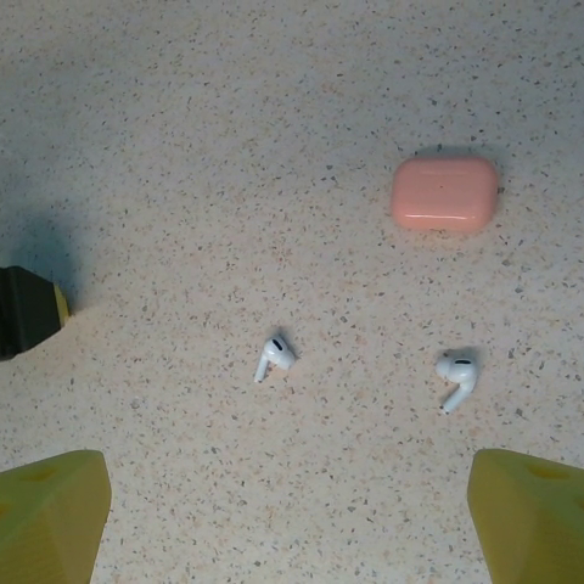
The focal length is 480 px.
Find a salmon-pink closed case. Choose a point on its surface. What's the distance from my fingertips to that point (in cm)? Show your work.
Where the fingertips would meet: pixel (287, 473), depth ≈ 9.3 cm
Salmon-pink closed case: pixel (444, 192), depth ≈ 27.4 cm
Ahead = object depth − fingertip depth = 27.4 − 9.3 = 18.1 cm
Right of the fingertips ≈ 9.3 cm
Down from the fingertips ≈ -9.5 cm
Distance = √(ahead² + right² + down²) = √(18.1² + 9.3² + (-9.5)²) = 22.5 cm
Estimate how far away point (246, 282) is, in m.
0.33
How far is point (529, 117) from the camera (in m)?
0.28
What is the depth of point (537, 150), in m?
0.28
